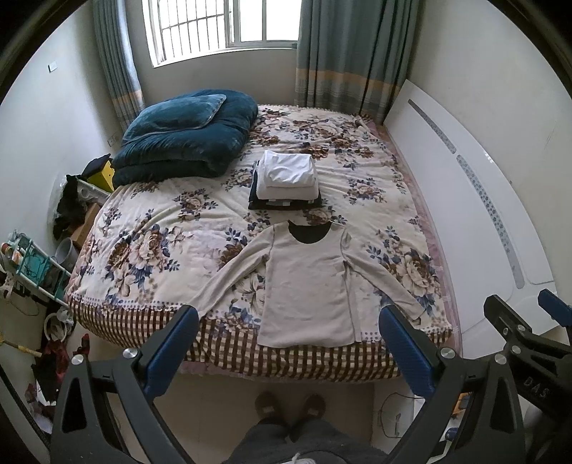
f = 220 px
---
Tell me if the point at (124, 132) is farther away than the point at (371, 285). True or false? true
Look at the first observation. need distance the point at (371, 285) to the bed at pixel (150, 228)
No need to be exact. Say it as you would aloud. nine hundred eighty-four millimetres
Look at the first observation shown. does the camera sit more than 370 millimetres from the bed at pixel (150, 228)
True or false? true
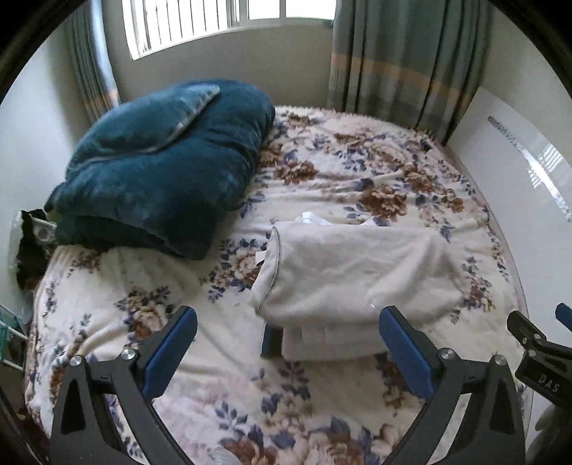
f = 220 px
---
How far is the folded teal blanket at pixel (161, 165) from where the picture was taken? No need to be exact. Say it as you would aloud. four hundred twelve millimetres
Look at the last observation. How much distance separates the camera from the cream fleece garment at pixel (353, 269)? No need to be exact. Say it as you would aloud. three hundred five millimetres
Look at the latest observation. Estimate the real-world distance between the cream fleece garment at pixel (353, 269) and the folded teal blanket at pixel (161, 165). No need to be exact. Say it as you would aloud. four hundred fifty millimetres
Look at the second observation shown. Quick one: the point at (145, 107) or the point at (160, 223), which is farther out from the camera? the point at (145, 107)
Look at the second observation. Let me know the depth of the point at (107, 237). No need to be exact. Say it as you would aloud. four hundred eighty-two millimetres
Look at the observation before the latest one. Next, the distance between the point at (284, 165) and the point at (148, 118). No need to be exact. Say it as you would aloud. one thousand two millimetres
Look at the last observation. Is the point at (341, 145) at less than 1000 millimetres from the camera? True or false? true
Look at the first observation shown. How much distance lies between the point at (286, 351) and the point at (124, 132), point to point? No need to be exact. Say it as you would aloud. two thousand five hundred eighty-four millimetres
